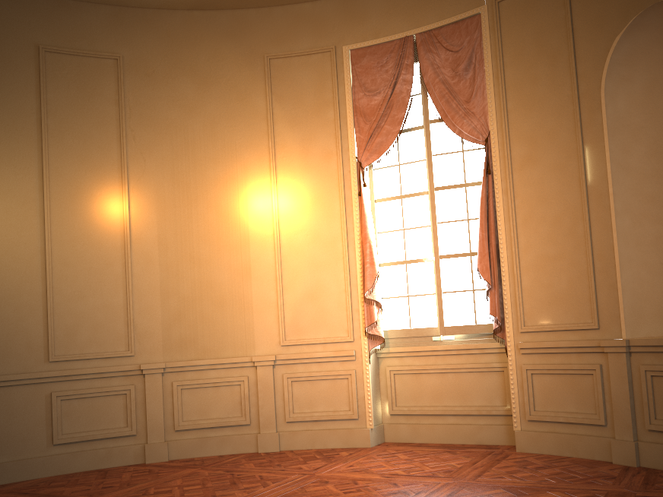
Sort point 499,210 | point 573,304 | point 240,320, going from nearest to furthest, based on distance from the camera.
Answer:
point 573,304
point 499,210
point 240,320

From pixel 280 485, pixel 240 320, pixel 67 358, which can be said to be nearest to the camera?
pixel 280 485

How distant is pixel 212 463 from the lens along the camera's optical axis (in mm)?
5833

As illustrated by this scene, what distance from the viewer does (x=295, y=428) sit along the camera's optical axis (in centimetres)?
624

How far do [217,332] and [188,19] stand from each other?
9.97ft

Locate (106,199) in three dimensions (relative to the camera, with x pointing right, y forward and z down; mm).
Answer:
(-2058, 6303, -444)

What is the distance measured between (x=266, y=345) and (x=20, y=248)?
2286 millimetres

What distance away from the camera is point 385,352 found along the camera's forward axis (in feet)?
20.8

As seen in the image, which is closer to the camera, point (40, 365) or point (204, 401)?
point (40, 365)

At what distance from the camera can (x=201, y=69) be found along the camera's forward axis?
6.66m

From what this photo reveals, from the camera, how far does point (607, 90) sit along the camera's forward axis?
194 inches

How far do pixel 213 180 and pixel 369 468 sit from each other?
3.08 m

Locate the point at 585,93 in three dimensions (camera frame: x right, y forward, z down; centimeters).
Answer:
(191, 505, -116)

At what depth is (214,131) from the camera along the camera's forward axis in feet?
21.6

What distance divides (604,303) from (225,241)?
3.45m

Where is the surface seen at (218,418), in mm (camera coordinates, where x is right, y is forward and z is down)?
(-1050, 6261, 1582)

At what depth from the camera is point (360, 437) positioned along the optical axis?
6064mm

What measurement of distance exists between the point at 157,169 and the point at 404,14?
107 inches

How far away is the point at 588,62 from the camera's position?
503 centimetres

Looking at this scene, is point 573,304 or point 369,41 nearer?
point 573,304

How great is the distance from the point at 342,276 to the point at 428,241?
86 centimetres

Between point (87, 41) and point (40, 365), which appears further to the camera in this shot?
point (87, 41)

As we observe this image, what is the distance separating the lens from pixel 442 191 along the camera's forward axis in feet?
20.0
